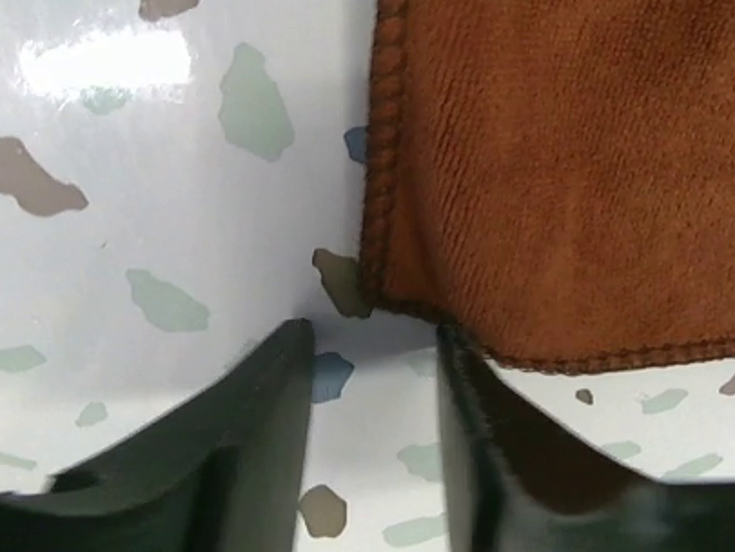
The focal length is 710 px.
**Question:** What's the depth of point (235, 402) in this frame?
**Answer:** 4.0 in

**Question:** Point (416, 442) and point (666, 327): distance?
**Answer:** 2.5 in

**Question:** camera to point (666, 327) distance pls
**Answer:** 6.0 in

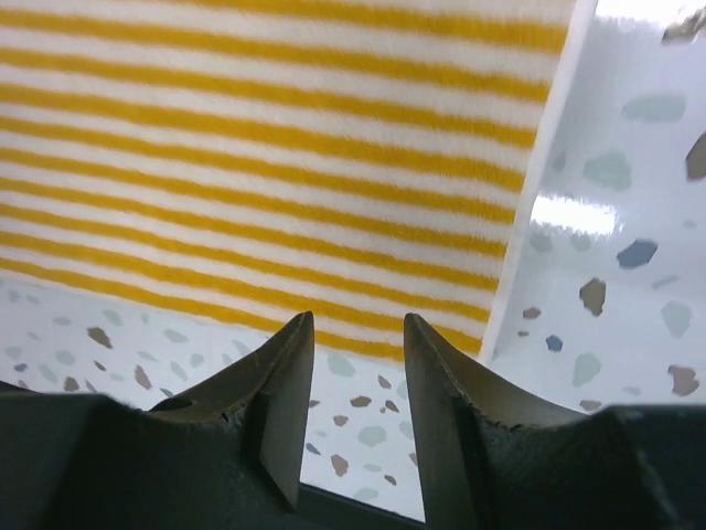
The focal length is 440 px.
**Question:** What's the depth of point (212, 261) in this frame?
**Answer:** 9.6 in

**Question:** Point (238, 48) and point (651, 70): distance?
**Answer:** 6.5 in

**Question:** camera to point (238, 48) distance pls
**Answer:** 7.4 in

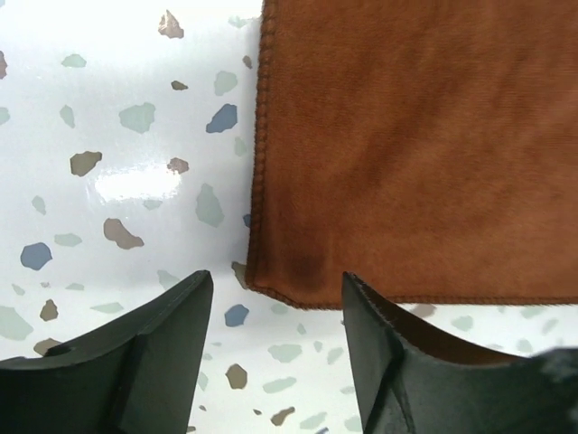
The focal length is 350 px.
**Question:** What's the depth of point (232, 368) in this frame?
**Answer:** 8.1 in

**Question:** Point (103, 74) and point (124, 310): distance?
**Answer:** 4.5 in

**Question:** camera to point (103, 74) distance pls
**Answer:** 5.4 in

